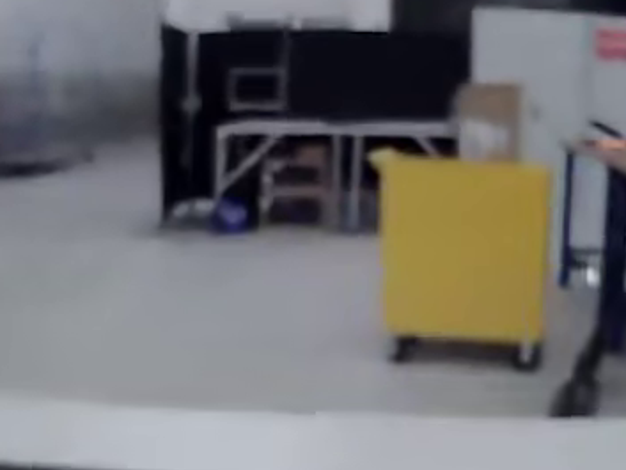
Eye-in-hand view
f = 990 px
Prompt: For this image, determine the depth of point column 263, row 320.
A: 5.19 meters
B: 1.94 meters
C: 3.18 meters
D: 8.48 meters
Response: A: 5.19 meters

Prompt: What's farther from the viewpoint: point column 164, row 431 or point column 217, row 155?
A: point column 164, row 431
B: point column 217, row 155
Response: B: point column 217, row 155

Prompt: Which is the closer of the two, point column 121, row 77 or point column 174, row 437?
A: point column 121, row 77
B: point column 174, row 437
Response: B: point column 174, row 437

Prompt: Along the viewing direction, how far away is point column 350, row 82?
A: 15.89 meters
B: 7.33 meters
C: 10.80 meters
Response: B: 7.33 meters

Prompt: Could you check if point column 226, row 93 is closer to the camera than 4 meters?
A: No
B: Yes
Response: A: No

